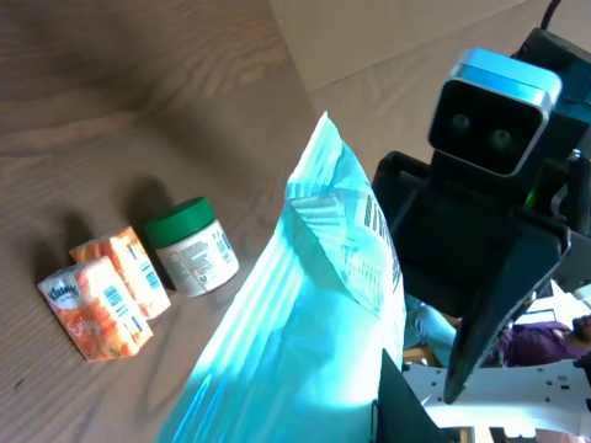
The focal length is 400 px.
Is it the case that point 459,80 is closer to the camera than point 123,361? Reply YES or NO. YES
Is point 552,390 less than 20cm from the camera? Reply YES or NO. NO
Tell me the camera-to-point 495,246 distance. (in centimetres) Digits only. 18.7
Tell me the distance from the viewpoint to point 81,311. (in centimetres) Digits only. 30.1
